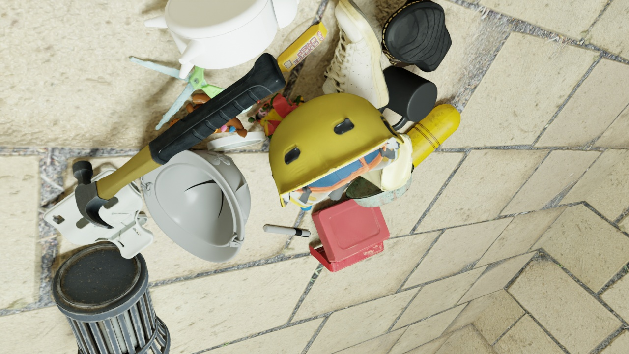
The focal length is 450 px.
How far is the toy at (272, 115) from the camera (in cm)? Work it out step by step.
Opposite edges: (301, 96), (265, 134)
True size across the line of sight ≈ 8.8 cm
Apparent size = √((301 - 265)² + (134 - 96)²) = 52 px
Depth = focal length × true size / apparent size = 450 × 8.8 / 52 = 76.2 cm
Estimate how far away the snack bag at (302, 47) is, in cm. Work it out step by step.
Opposite edges: (279, 68), (324, 26)
True size across the line of sight ≈ 9.4 cm
Apparent size = √((324 - 279)² + (68 - 26)²) = 62 px
Depth = focal length × true size / apparent size = 450 × 9.4 / 62 = 68.2 cm
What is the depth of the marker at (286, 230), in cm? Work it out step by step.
Opposite edges: (262, 227), (310, 234)
True size across the line of sight ≈ 10.9 cm
Apparent size = √((310 - 262)² + (234 - 227)²) = 49 px
Depth = focal length × true size / apparent size = 450 × 10.9 / 49 = 100.1 cm
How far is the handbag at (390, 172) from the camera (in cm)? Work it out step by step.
Opposite edges: (409, 137), (369, 181)
True size across the line of sight ≈ 11.8 cm
Apparent size = √((409 - 369)² + (181 - 137)²) = 59 px
Depth = focal length × true size / apparent size = 450 × 11.8 / 59 = 90.0 cm
